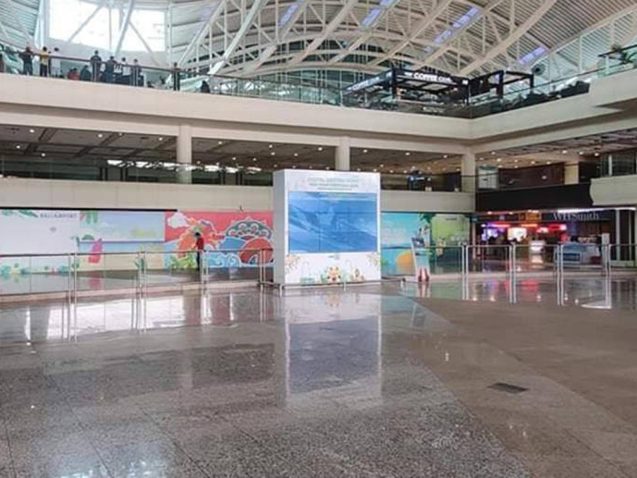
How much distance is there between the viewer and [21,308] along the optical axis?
12.4 meters

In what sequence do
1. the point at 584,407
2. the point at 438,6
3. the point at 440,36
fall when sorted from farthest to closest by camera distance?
the point at 440,36
the point at 438,6
the point at 584,407

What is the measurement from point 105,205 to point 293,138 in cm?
1034

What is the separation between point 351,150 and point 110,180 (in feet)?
50.3

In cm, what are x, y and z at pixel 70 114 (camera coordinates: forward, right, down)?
(2500, -1059, -533)

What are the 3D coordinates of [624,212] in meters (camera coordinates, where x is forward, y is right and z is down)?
(31.03, 15.34, -1.35)

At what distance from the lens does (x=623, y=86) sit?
942 inches

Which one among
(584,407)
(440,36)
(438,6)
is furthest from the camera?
(440,36)

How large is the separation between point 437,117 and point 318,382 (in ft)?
93.9

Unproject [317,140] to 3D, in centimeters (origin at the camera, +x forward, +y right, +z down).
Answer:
(3099, -7, -511)

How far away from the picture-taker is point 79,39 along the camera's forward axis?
1903 inches

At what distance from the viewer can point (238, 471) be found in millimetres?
3766

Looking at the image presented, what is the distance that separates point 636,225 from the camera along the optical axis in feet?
99.6

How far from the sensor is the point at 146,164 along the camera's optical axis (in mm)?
24791

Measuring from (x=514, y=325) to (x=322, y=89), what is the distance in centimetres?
2194

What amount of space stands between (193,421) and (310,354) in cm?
294

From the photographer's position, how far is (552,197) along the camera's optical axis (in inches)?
1215

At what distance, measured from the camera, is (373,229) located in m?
18.3

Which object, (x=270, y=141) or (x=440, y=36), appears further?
(x=440, y=36)

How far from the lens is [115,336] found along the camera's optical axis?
887 cm

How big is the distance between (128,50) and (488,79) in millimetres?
32501

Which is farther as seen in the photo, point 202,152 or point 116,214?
point 202,152

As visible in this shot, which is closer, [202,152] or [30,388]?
[30,388]
